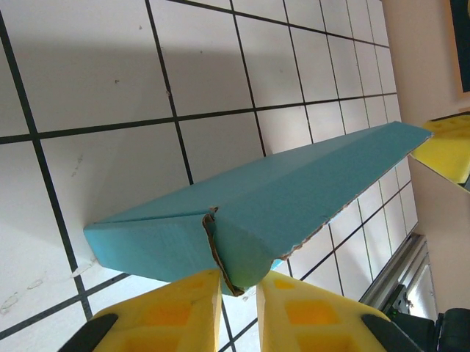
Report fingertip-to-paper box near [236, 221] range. 2.0 cm
